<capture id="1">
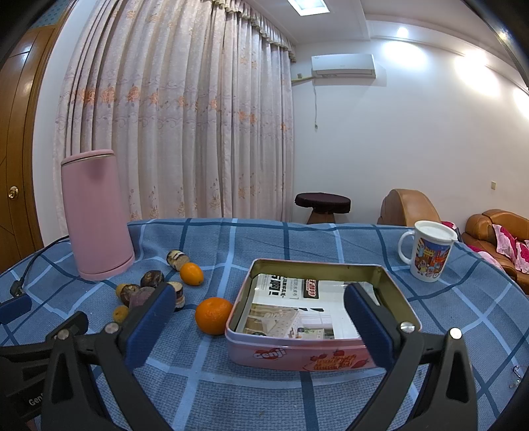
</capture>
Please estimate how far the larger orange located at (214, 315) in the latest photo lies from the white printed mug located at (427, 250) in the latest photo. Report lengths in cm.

36.0

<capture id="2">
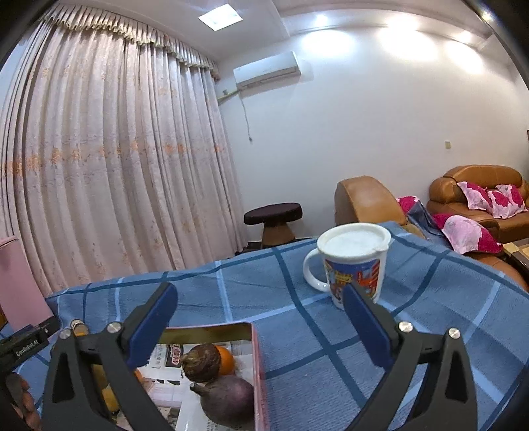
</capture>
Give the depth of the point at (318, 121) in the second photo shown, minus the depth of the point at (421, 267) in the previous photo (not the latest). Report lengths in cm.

177.0

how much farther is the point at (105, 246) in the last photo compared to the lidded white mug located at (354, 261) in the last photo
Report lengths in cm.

78.8

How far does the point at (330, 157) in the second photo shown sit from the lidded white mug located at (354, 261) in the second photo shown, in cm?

224.9

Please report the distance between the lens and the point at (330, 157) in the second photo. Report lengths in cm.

215.9

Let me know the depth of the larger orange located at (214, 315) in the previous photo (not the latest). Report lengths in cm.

20.1

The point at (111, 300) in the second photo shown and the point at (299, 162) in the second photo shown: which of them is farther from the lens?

point at (299, 162) in the second photo shown

